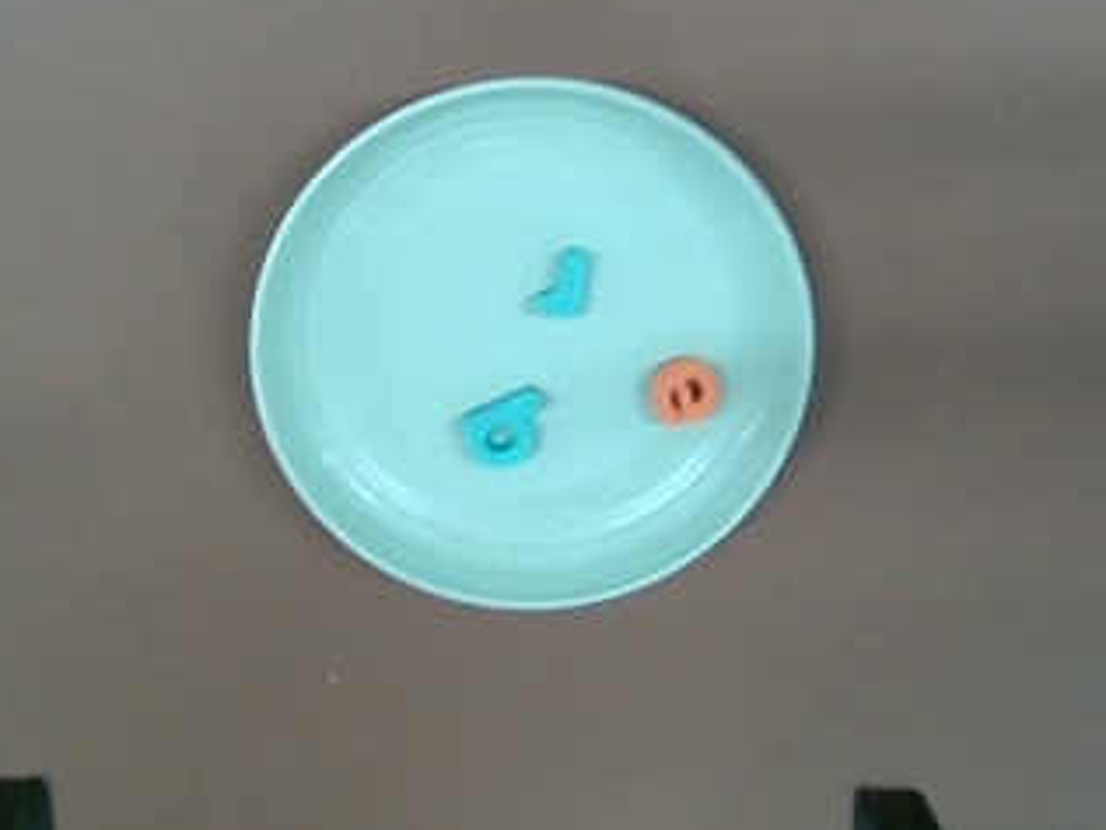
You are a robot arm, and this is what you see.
The real-world width of the plate is close to 201 mm.
From the lens, the plate is about 491 mm away.
